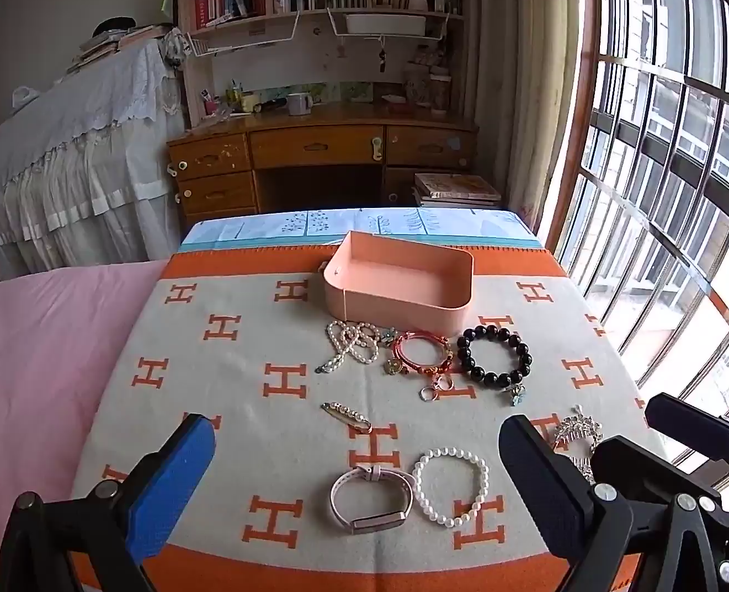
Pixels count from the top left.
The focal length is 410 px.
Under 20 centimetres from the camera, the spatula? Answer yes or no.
Not in the image.

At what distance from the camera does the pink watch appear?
28.3 centimetres.

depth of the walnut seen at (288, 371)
No walnut visible.

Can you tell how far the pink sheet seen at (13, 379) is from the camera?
40.2 centimetres.

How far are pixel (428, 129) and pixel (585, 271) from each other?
47.9 centimetres.

